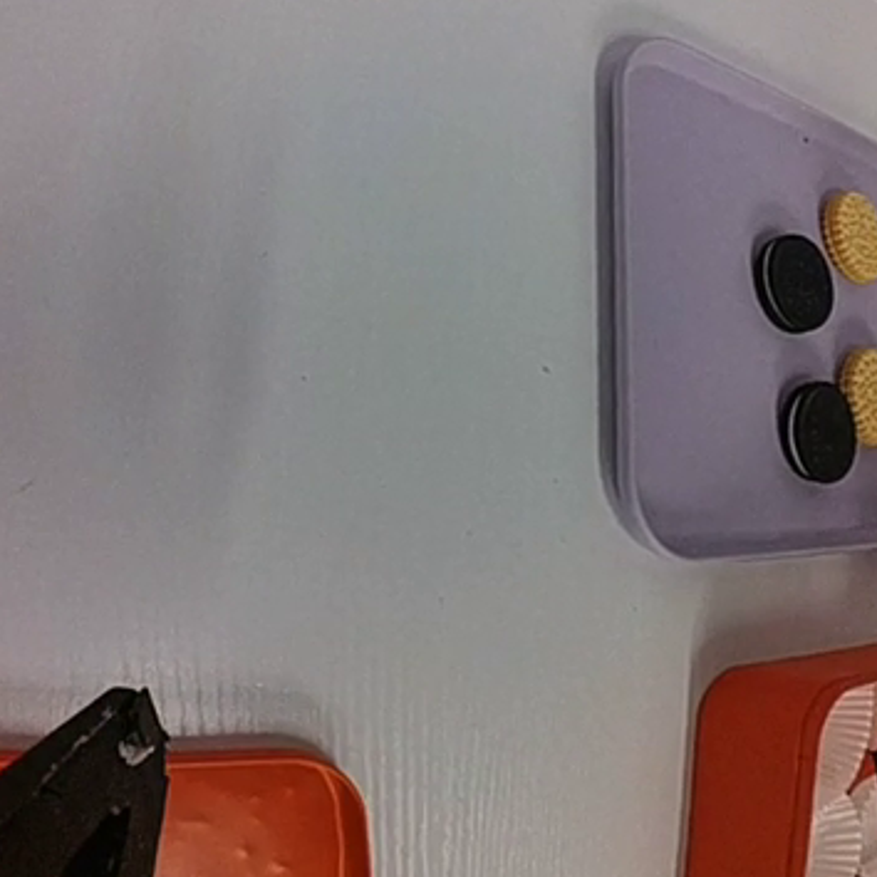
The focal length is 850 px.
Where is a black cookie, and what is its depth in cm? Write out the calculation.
Position in the image: (813, 422)
Endpoints: (818, 382), (818, 481)
Size in pixels = 481 - 382 = 99 px
True size ≈ 4.5 cm
Depth = focal length × true size / size in pixels = 850 × 4.5 / 99 = 38.6 cm
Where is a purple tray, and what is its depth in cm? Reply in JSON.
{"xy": [722, 162], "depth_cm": 37.3}
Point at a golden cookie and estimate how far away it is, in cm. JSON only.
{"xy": [870, 380], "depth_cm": 39.1}
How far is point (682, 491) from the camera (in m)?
0.32
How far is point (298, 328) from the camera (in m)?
0.25
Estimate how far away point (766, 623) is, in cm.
34.0
